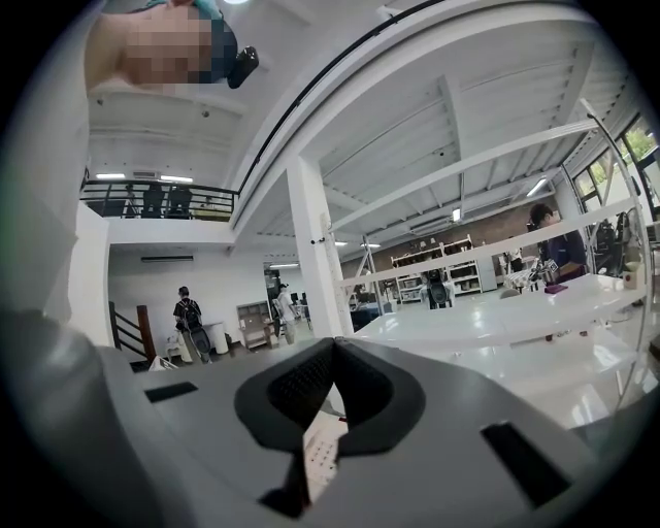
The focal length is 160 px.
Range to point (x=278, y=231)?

About 3579 mm

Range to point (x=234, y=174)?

About 3833 mm

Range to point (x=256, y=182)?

About 1801 mm

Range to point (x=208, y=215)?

About 2839 mm

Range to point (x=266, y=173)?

About 1690 mm

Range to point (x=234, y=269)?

About 3915 mm

